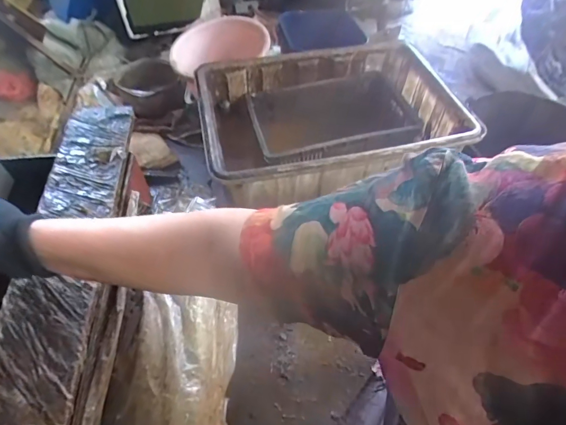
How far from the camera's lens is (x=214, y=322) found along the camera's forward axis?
50.3 centimetres

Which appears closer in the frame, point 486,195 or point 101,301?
point 486,195

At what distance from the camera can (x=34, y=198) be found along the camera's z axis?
25.39 inches

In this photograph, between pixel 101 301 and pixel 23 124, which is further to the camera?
pixel 23 124

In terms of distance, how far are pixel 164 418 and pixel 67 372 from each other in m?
0.117

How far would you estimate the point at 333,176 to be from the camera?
91.6 cm

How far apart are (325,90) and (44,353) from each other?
1.030 m

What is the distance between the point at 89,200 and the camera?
0.541 m

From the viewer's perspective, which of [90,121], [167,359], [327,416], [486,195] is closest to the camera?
[486,195]

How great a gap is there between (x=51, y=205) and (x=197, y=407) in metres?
0.348

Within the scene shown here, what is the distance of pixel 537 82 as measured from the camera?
5.857 ft

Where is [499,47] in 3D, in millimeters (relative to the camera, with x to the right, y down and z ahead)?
(967, -736, 1671)

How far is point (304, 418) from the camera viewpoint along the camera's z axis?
34.69 inches

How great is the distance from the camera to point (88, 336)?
43.4 centimetres

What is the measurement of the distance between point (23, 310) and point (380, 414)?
0.448m

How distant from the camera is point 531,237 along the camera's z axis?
0.187 metres

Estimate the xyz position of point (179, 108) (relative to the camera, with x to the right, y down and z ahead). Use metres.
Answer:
(-0.401, -0.404, 1.454)

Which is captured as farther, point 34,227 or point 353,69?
point 353,69

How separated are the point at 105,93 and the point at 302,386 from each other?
1.333m

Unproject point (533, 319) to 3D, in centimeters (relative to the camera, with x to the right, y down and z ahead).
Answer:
(12.9, 5.5, 19.1)

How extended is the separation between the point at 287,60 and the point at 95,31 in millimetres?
1065

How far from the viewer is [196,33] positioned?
1248 millimetres

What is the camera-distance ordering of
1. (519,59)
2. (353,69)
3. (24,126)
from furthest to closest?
(519,59) > (24,126) > (353,69)
